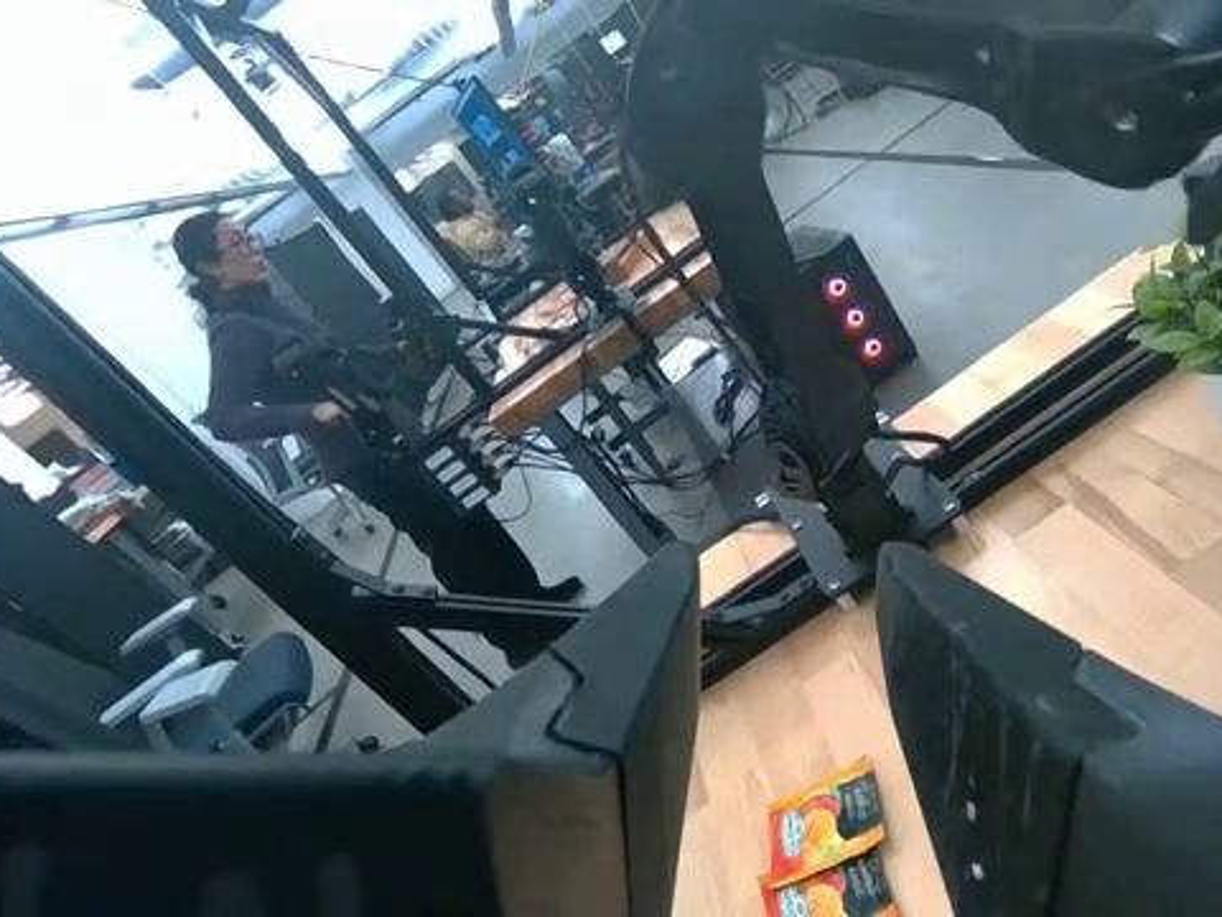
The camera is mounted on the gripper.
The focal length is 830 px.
I need the length of the red packet at (828, 829).

About 7.5 centimeters.

Tell me how far into the scene the red packet at (828, 829) sits, measured from the camera.

About 49.2 centimeters.

